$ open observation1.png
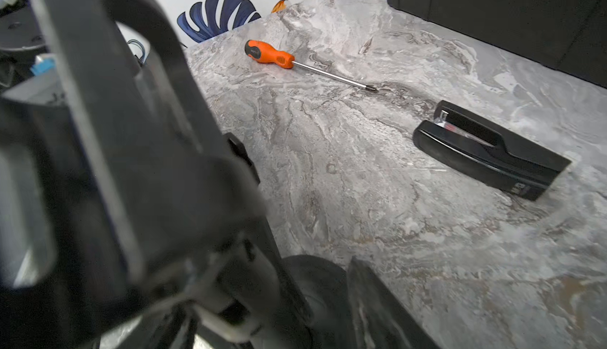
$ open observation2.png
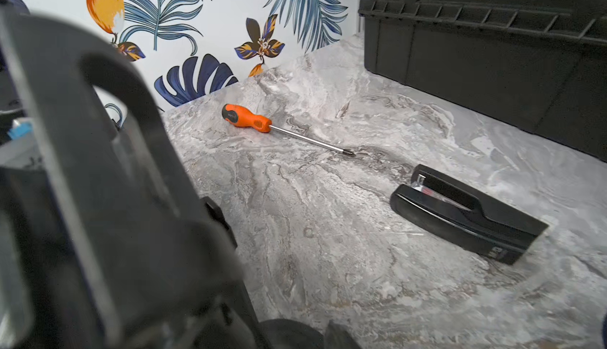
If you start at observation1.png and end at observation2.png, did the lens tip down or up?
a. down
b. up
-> b.
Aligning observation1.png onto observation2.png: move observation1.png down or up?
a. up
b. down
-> b.
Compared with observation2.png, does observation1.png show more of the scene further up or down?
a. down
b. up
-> a.
